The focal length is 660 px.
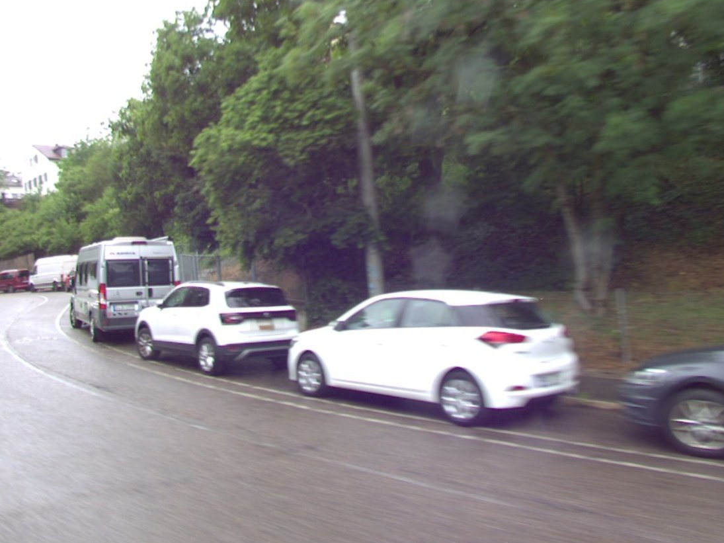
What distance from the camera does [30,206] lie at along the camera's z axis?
70.9 m

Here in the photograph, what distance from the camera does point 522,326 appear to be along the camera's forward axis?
742 cm

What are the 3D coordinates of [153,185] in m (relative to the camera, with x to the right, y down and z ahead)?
(-10.39, -4.17, 32.16)

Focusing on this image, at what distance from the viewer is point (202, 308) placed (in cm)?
1137

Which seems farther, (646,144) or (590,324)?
(590,324)

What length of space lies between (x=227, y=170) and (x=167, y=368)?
3849 mm

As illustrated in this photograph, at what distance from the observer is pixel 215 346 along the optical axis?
10911 millimetres

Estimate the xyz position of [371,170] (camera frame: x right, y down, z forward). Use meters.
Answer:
(0.18, -1.96, 13.28)

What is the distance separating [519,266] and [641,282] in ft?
10.5

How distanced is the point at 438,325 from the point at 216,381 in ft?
14.6

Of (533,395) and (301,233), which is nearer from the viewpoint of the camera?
(533,395)

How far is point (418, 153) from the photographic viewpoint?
13.7 metres

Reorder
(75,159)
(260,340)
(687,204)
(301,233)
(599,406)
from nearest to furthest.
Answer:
(599,406)
(260,340)
(301,233)
(687,204)
(75,159)

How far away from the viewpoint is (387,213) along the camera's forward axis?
15074 mm

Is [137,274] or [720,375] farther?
[137,274]

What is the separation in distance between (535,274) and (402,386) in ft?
32.2

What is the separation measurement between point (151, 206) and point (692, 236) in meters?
26.5

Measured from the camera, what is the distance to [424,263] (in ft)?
62.1

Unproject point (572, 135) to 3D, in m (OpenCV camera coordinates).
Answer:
(3.01, -1.90, 9.82)

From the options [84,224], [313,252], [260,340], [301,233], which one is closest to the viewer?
[260,340]

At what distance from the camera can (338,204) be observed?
1458 centimetres

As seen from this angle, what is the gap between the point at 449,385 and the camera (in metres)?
7.54

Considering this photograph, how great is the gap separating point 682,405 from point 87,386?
8170 millimetres
